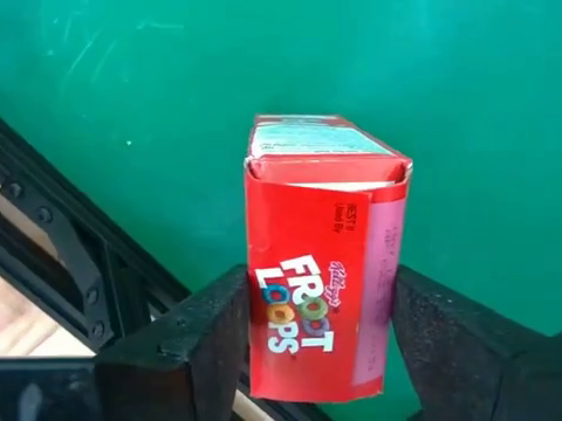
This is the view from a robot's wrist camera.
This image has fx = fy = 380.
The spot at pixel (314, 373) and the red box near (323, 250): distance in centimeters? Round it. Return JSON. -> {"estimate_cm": 3}
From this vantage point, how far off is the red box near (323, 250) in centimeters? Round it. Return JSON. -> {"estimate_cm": 9}
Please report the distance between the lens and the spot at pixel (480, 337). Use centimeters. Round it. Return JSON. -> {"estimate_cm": 6}
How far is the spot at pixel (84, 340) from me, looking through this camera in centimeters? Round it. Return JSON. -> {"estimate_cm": 24}
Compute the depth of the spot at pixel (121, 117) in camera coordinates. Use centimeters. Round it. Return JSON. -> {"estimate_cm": 21}
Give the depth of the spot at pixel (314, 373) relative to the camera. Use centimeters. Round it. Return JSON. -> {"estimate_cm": 10}
